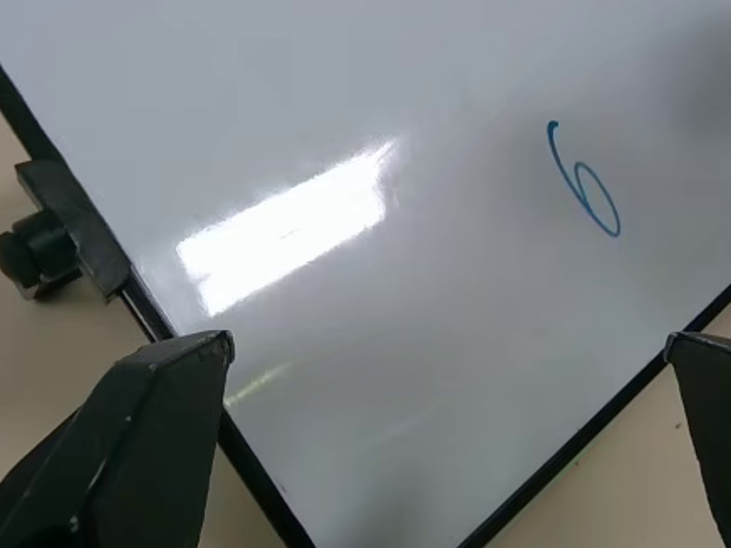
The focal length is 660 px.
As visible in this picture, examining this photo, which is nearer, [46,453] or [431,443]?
[46,453]

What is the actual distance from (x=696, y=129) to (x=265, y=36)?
15.3cm

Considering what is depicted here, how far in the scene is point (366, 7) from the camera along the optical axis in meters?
0.19

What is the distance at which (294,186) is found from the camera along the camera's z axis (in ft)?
0.56

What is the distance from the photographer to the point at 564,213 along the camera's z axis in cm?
19.9

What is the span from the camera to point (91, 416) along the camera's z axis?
0.229ft

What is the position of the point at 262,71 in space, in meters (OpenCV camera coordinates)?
(-0.027, -0.053, 0.175)

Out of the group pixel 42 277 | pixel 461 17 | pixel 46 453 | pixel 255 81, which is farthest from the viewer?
pixel 461 17

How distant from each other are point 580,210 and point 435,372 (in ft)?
0.24

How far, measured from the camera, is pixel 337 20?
0.19 metres

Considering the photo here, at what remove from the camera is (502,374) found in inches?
7.00

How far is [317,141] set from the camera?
0.18 m

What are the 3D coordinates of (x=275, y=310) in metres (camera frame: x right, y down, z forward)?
(-0.021, 0.009, 0.160)

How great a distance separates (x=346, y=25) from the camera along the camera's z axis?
18.7 cm

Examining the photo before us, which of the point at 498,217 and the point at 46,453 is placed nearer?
the point at 46,453

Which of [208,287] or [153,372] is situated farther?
[208,287]

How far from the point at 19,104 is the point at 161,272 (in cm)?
4.9

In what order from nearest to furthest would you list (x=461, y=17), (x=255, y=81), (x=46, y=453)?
1. (x=46, y=453)
2. (x=255, y=81)
3. (x=461, y=17)

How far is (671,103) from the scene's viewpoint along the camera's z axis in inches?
8.99

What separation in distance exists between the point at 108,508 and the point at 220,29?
141 millimetres

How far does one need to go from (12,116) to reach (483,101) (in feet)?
0.41

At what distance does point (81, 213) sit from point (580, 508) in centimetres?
14.4

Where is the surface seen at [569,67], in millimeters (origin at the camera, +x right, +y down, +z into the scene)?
(66, -67, 214)
